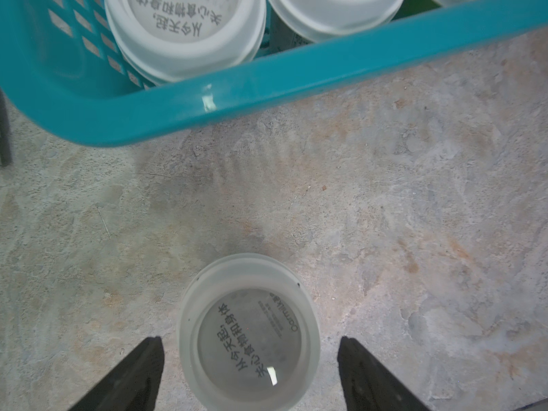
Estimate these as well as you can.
What's the depth to pixel 360,358? A rough figure will do. Spell it out.
Answer: eight centimetres
How much is the distance from pixel 264,206 to pixel 195,270? A rough figure will do. Spell it out.
Answer: seven centimetres
So how far is pixel 505,366 from pixel 360,358? A rough figure will do. Spell it out.
Answer: twenty-two centimetres
Please tell me the depth of pixel 385,127 as seen from the camera. A rough figure will do. Spell it out.
Answer: nineteen centimetres
Depth to pixel 505,366, please. A rough figure will do. Spell it out.
Answer: twenty centimetres
